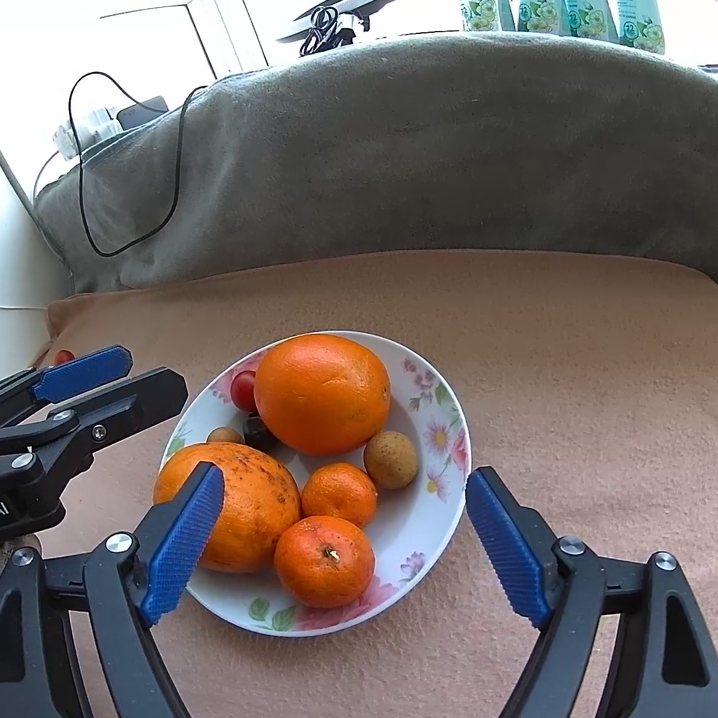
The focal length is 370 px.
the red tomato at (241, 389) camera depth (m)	0.222
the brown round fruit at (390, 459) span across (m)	0.025
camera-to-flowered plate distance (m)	0.158
